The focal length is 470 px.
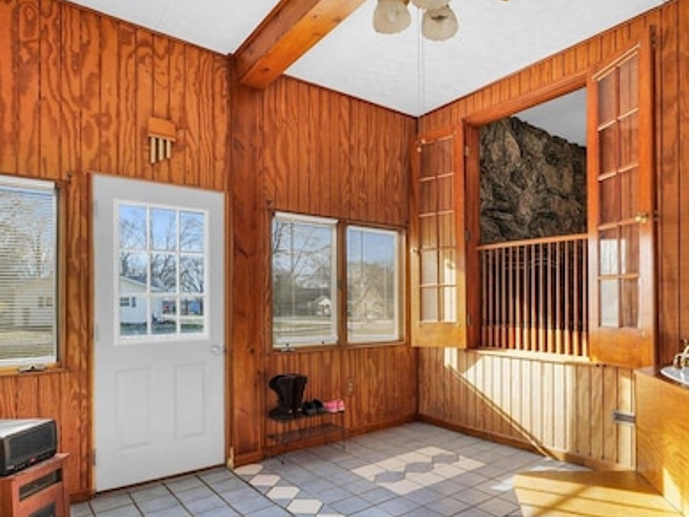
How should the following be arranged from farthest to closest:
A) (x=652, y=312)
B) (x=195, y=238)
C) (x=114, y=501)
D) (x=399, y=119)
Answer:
(x=399, y=119)
(x=195, y=238)
(x=114, y=501)
(x=652, y=312)

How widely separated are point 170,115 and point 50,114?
674mm

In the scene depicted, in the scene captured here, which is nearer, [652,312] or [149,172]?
[652,312]

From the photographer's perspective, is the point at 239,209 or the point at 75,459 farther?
the point at 239,209

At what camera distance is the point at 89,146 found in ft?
10.9

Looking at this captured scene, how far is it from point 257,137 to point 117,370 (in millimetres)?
1956

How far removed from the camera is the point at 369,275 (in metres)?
4.54

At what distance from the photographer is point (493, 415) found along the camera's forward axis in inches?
151

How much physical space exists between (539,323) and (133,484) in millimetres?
3120

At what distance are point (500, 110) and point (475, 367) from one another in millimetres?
2250

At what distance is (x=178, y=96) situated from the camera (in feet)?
12.0

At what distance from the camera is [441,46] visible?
353cm

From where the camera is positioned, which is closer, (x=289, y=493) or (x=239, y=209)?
(x=289, y=493)

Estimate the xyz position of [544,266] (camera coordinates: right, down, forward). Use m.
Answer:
(1.67, 0.07, 3.69)

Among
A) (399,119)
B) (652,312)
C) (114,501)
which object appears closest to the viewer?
(652,312)

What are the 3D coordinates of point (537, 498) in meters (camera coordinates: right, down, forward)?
(0.92, 1.14, 2.04)

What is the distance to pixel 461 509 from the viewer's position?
2.57 meters

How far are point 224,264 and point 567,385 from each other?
8.95 ft

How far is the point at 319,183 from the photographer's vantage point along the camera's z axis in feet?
13.9

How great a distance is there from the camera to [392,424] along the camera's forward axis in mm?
4424

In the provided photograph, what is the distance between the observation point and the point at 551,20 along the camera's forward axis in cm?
309

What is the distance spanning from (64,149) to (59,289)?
85cm

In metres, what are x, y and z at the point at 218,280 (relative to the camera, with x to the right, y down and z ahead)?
(-0.88, 0.18, 3.69)
